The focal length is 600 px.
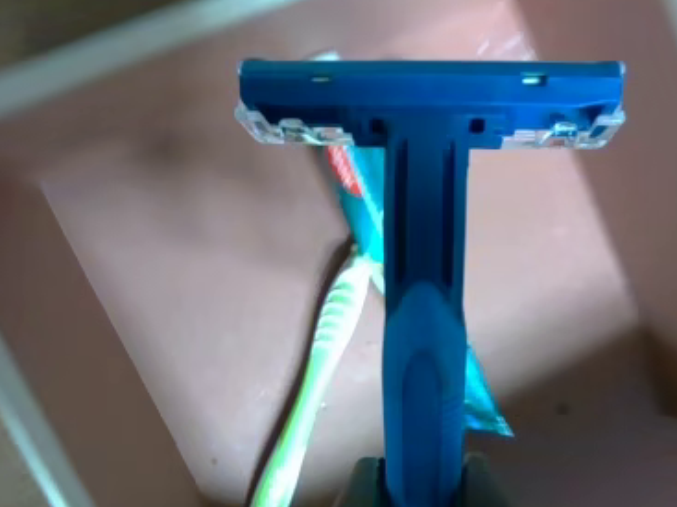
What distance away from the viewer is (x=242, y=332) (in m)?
0.224

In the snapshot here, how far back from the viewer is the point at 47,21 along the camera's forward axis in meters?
0.216

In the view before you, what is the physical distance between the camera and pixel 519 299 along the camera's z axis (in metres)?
0.237

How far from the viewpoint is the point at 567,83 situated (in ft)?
0.226

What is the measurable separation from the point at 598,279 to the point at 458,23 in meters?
0.118

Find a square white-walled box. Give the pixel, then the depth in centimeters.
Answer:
(661, 367), 24.0 centimeters

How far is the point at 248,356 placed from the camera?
0.735 ft

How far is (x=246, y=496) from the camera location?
0.737 ft

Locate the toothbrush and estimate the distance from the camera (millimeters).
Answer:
(303, 402), 225 millimeters

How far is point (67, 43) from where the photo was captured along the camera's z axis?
217mm

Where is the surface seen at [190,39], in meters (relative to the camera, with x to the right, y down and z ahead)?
(-0.032, -0.047, 0.138)

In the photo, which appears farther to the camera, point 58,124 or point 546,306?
point 546,306

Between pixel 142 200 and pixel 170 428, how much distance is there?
0.082m

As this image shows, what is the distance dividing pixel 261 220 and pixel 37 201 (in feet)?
0.234

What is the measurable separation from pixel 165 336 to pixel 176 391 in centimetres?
2.0

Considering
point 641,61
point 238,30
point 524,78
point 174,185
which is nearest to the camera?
point 524,78

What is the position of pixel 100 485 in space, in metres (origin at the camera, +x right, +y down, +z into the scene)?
(-0.055, 0.054, 0.144)

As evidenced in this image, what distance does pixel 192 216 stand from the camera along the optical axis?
0.725 feet

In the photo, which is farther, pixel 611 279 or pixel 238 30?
pixel 611 279

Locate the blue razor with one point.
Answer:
(425, 294)
